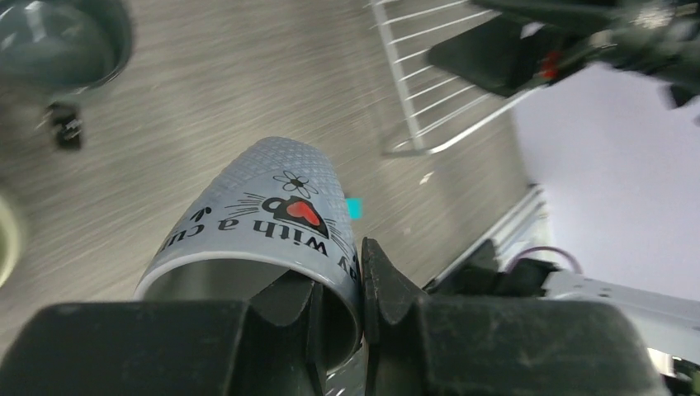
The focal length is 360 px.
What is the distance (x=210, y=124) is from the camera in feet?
1.153

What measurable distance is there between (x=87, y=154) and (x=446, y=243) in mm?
490

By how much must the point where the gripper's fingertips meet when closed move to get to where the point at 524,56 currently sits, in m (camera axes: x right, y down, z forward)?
(0.144, -0.134, 0.137)

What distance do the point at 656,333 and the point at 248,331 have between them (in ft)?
1.647

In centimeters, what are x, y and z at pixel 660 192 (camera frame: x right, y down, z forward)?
(53.8, -1.3, 61.0)

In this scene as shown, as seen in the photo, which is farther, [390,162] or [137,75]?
[390,162]

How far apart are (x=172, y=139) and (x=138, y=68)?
2.61 inches

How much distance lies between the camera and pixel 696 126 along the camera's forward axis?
53.8 centimetres

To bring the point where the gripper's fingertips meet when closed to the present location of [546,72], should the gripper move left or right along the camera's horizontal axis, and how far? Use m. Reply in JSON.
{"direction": "right", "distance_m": 0.148}

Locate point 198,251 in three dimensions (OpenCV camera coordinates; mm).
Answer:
(-39, 13, 92)

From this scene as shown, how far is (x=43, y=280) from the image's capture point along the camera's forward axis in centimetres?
27.8

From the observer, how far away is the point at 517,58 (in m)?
0.294

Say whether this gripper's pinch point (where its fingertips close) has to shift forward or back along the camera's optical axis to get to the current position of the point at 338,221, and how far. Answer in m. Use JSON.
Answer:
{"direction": "back", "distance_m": 0.029}

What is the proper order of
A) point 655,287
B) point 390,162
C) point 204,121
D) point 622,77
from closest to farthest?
point 204,121
point 390,162
point 622,77
point 655,287

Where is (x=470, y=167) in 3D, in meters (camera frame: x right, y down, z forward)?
(0.209, -0.056, 0.617)

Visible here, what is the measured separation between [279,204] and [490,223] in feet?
2.044

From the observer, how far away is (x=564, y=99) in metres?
0.655

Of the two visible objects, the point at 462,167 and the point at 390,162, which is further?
the point at 462,167

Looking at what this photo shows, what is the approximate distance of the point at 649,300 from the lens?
1.332 feet

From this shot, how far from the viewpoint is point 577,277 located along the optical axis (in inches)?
18.59

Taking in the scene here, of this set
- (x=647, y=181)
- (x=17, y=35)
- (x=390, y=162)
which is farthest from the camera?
(x=647, y=181)

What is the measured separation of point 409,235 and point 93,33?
42.9cm

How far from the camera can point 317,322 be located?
84mm

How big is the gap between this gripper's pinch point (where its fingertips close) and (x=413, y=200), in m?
0.397

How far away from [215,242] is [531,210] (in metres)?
0.778

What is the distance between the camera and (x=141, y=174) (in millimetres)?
317

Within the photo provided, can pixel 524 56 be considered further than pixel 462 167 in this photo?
No
